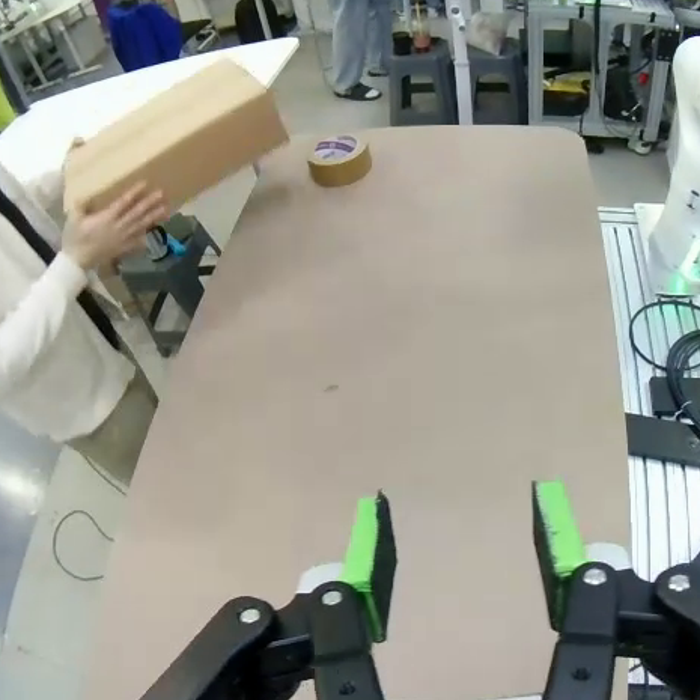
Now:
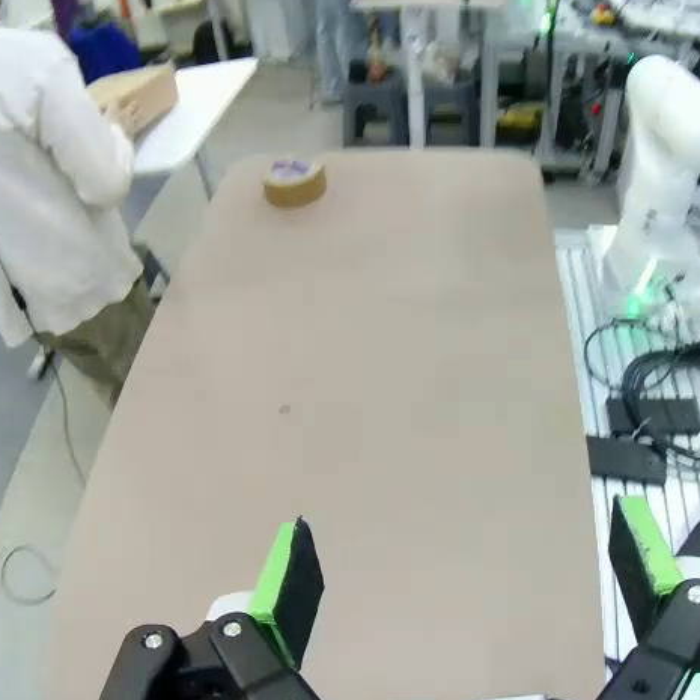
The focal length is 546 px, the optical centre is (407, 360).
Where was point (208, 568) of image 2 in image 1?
[256, 543]
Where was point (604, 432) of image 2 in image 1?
[647, 411]
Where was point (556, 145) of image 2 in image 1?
[604, 115]
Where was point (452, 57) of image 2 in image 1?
[496, 29]
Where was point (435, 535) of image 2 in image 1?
[476, 514]
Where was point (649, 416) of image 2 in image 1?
[691, 397]
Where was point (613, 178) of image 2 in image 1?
[663, 147]
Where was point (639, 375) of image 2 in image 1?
[683, 354]
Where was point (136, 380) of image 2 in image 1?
[187, 356]
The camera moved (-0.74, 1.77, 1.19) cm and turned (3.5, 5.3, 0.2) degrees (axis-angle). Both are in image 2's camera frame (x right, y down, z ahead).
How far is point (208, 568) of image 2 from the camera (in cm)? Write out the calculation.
Match in image 1: (256, 543)
Lens distortion: too large to triangulate
Estimated depth ≈ 52.4 cm
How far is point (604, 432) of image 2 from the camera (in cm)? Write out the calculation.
Match in image 1: (647, 411)
Lens distortion: too large to triangulate
Estimated depth ≈ 76.9 cm
